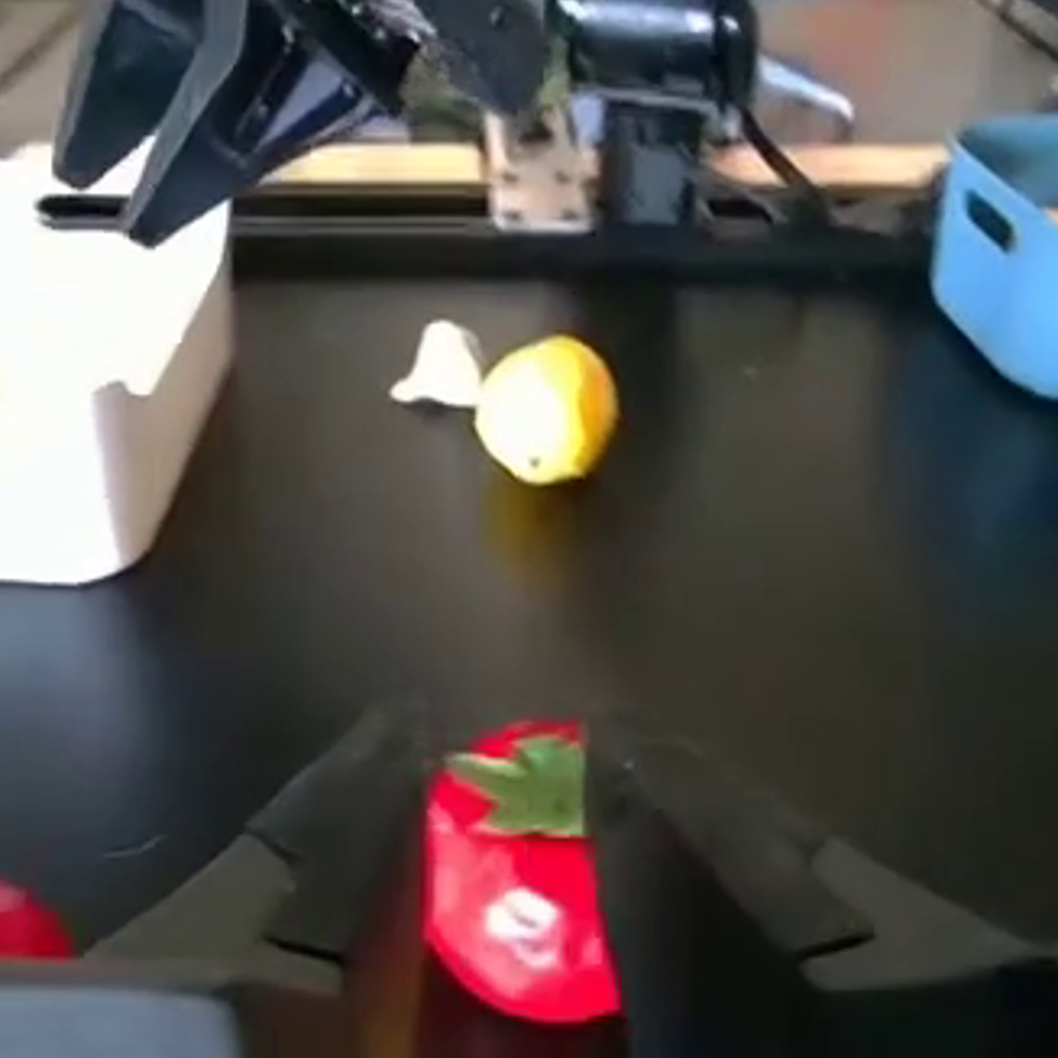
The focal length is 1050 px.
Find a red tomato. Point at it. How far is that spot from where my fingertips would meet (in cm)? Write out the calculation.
Where the fingertips would meet: at (518, 754), depth: about 11.0 cm
Red tomato: at (519, 939), depth: about 22.4 cm
Ahead = object depth - fingertip depth = 22.4 - 11.0 = 11.4 cm
Right of the fingertips: about 1.1 cm
Down from the fingertips: about 6.0 cm
Straight-line distance = sqrt(ahead^2 + right^2 + down^2) = sqrt(11.4^2 + 1.1^2 + 6.0^2) = 12.9 cm
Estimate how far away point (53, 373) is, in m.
0.48
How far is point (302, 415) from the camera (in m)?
0.46
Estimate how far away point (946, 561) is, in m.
0.38
